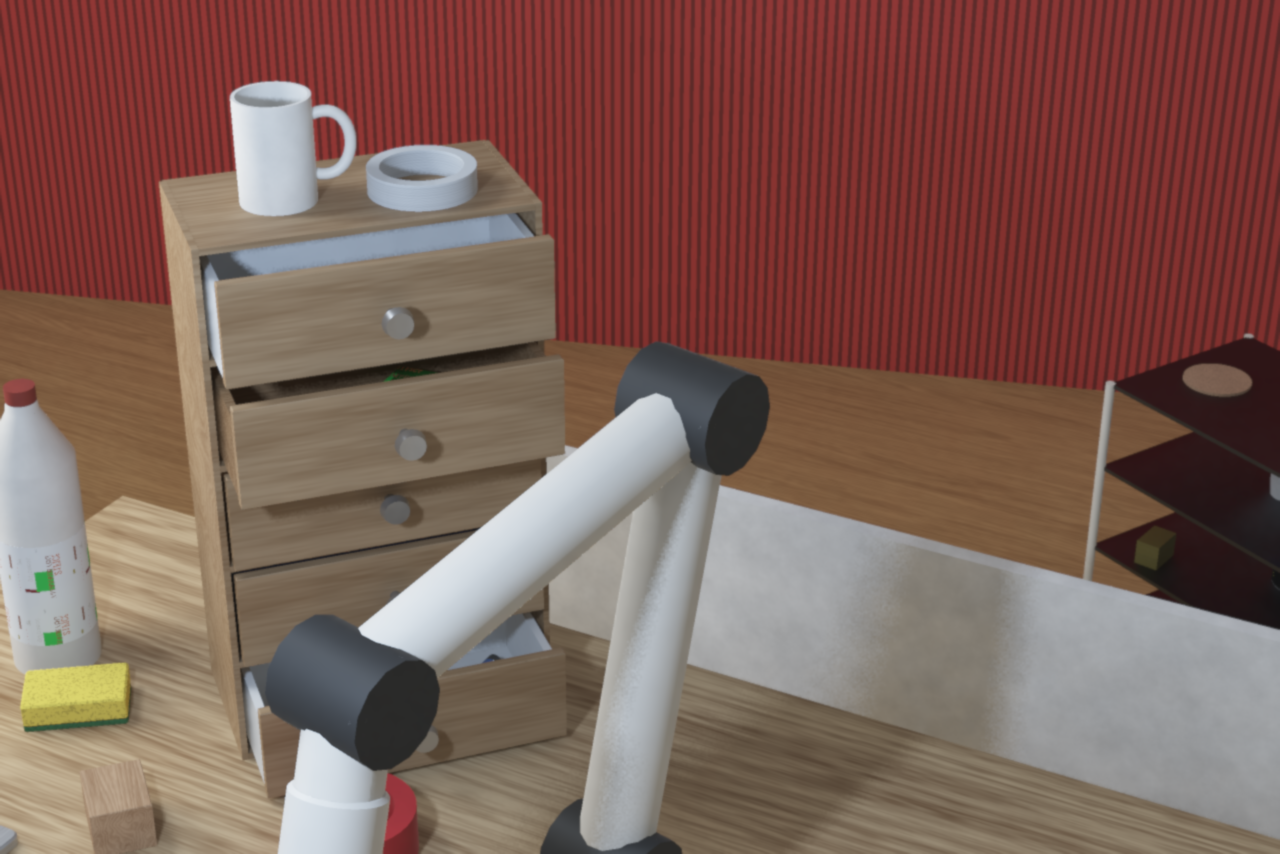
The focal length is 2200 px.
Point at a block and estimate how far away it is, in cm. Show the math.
Pixel: (118, 808)
Edges: (86, 815), (150, 802)
Size in the image = √((150 − 86)² + (815 − 802)²) = 65 px
Physical size ≈ 5.7 cm
Depth = focal length × physical size ÷ size in the image = 2200 × 5.7 ÷ 65 = 192.9 cm
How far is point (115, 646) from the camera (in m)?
2.280
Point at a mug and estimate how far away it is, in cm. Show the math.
Pixel: (281, 147)
Edges: (290, 83), (301, 211)
Size in the image = √((301 − 290)² + (211 − 83)²) = 128 px
Physical size ≈ 11.5 cm
Depth = focal length × physical size ÷ size in the image = 2200 × 11.5 ÷ 128 = 197.7 cm
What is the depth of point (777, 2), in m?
4.294
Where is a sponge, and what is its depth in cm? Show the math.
Pixel: (76, 697)
Edges: (21, 702), (130, 692)
Size in the image = √((130 − 21)² + (702 − 692)²) = 109 px
Physical size ≈ 10.5 cm
Depth = focal length × physical size ÷ size in the image = 2200 × 10.5 ÷ 109 = 211.9 cm
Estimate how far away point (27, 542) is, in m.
2.151
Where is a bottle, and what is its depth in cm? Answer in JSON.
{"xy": [43, 540], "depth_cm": 215.3}
